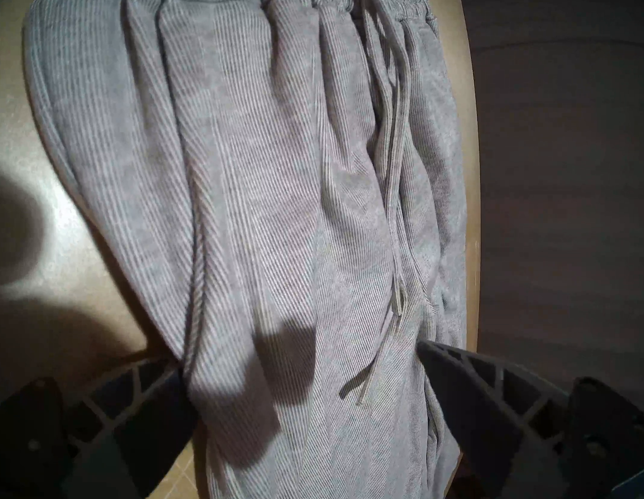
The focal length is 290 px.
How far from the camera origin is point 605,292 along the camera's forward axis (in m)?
0.82

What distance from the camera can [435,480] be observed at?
0.45m

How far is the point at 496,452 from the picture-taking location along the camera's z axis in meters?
0.06

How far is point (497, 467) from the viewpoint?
62 mm

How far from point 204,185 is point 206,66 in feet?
0.14

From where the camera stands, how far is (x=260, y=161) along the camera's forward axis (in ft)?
0.38

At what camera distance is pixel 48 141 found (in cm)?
6.4

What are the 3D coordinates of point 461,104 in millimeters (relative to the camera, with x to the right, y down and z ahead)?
(184, -193, 366)

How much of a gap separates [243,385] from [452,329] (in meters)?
0.31

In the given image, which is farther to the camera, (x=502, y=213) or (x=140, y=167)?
(x=502, y=213)

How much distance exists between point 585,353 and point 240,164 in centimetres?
138.7

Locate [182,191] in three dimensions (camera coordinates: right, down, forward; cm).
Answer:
(-4.4, -1.9, 9.1)

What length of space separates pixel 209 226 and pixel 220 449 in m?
0.09

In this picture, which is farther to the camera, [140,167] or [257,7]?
[257,7]

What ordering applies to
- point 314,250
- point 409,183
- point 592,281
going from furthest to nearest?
1. point 592,281
2. point 409,183
3. point 314,250

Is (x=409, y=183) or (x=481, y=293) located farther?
(x=481, y=293)

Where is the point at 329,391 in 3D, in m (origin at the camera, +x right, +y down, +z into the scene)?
(0.005, 0.088, 0.173)

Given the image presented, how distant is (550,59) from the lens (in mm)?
677

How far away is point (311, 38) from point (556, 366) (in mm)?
1431

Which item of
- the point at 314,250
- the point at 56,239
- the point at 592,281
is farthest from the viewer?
the point at 592,281

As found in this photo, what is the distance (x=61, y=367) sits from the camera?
0.236 feet

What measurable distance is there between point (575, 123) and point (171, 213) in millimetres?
1050

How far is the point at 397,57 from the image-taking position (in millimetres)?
167
